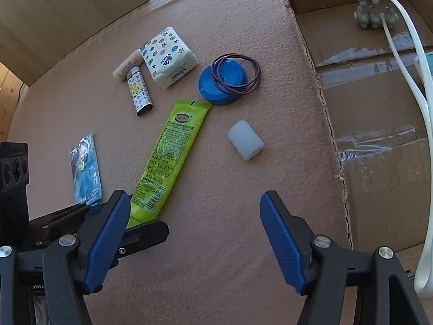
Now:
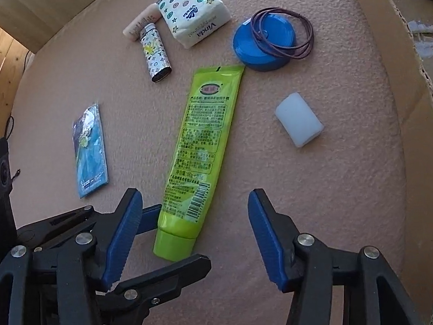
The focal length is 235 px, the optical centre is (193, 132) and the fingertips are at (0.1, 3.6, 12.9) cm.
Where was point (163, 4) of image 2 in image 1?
[145, 51]
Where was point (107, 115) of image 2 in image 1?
[100, 143]
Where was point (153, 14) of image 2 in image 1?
[138, 59]
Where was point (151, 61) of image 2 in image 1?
[136, 99]
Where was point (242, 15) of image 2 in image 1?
[207, 60]
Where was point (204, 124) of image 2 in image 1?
[172, 144]
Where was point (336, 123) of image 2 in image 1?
[275, 140]
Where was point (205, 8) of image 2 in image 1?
[177, 57]
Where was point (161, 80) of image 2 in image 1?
[144, 115]
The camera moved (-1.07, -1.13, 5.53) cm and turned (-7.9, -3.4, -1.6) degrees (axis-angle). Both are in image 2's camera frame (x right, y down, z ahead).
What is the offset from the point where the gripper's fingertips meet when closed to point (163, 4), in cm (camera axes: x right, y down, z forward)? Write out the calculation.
Same point in image 1: (145, 51)
Lens distortion: too large to triangulate
Depth by eye ≈ 21.7 cm
Right of the camera ≈ -3.2 cm
Down from the camera ≈ -13.4 cm
Offset = (right, down, depth) - fingertips = (-3.2, -13.4, 21.7) - (0.1, 3.6, 12.9) = (-3.3, -17.0, 8.8) cm
Would closing now pinch that exact spot? no
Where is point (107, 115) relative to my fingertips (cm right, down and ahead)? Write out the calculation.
Same point in image 1: (100, 143)
Lens distortion: small
Corrected for the turn = (100, 143) rotated by (7.9, 3.4, 1.6) degrees = (116, 108)
Shift in x = 116 - 107 = 9 px, too small to triangulate
Depth by eye ≈ 26.1 cm
Right of the camera ≈ -10.1 cm
Down from the camera ≈ -2.0 cm
Offset = (right, down, depth) - fingertips = (-10.1, -2.0, 26.1) - (0.1, 3.6, 12.9) = (-10.2, -5.6, 13.2) cm
Would closing now pinch that exact spot? no
